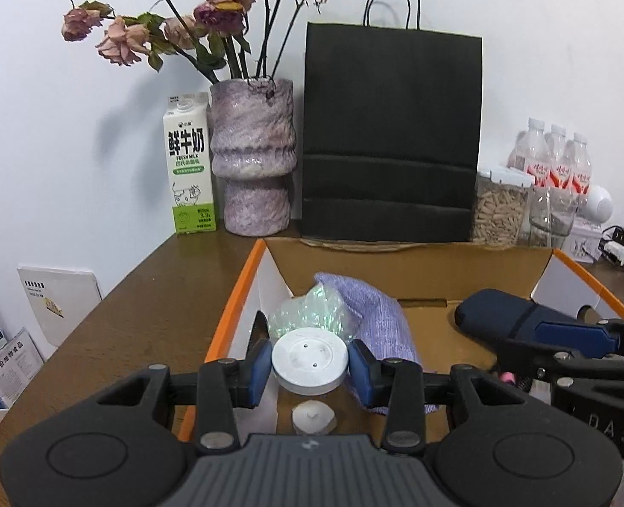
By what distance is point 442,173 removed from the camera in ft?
1.396

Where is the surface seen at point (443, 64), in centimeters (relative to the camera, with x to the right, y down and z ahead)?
(18.2, -26.7, 36.3)

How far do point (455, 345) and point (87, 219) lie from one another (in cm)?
80.7

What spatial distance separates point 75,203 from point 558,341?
3.040 feet

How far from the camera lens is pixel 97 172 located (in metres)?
0.595

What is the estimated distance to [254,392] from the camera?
9.9 cm

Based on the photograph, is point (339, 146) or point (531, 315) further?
point (339, 146)

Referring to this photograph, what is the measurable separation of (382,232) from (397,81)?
225 millimetres

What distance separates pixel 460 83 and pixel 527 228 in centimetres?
26.5

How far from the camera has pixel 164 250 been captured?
0.456 metres

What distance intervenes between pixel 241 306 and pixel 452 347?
0.621ft

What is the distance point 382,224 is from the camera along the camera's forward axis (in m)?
0.465

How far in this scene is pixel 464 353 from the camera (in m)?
0.252

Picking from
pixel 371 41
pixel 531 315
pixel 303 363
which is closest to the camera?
pixel 303 363

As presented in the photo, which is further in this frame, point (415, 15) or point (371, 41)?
point (415, 15)

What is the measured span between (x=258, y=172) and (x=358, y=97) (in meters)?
0.178

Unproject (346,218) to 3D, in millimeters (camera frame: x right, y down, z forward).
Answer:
(50, -52, 468)

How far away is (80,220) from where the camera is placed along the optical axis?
65.0cm

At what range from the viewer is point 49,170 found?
598 mm

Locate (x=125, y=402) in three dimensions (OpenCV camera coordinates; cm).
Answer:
(-5.5, 4.3, 7.5)

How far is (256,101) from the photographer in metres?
0.403

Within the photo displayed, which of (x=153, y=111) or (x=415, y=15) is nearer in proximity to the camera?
(x=415, y=15)

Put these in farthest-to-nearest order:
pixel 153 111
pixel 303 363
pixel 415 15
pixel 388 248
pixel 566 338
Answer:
pixel 153 111 > pixel 415 15 > pixel 388 248 > pixel 566 338 > pixel 303 363
